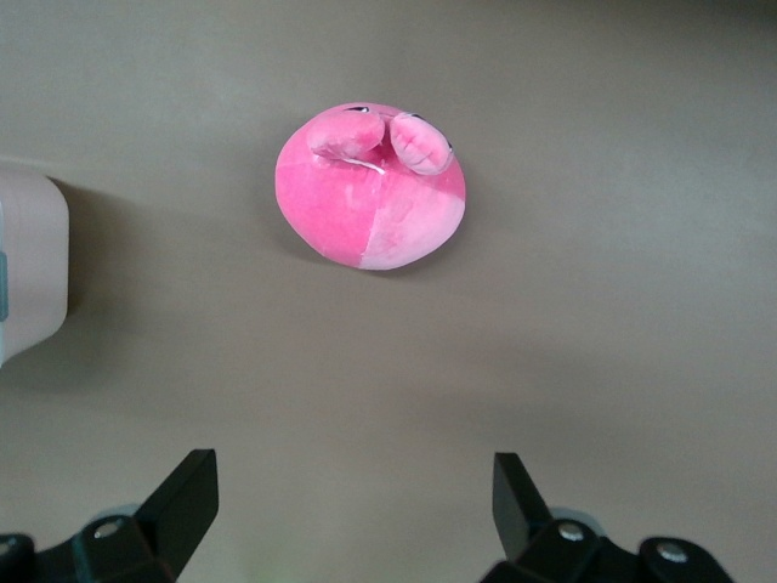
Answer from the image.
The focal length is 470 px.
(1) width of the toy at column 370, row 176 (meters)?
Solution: 0.184 m
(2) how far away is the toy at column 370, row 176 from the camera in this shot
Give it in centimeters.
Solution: 40.0 cm
